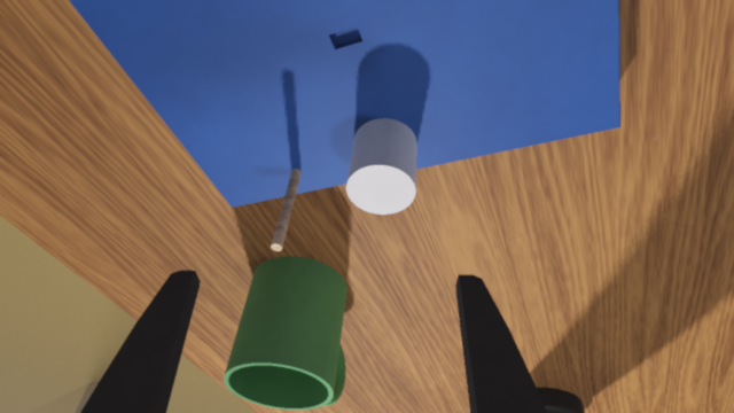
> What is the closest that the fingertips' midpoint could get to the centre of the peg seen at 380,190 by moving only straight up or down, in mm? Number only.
44
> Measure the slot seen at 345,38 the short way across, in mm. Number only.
7
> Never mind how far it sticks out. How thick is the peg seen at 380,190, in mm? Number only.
30
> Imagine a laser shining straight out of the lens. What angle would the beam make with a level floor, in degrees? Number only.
43
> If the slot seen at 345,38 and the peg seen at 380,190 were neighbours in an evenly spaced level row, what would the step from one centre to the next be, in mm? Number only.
57
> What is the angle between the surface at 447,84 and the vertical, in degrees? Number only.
90
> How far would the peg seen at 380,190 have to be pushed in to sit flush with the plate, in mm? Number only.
32
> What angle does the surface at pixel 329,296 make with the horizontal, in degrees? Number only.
90
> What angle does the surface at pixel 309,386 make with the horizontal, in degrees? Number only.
90
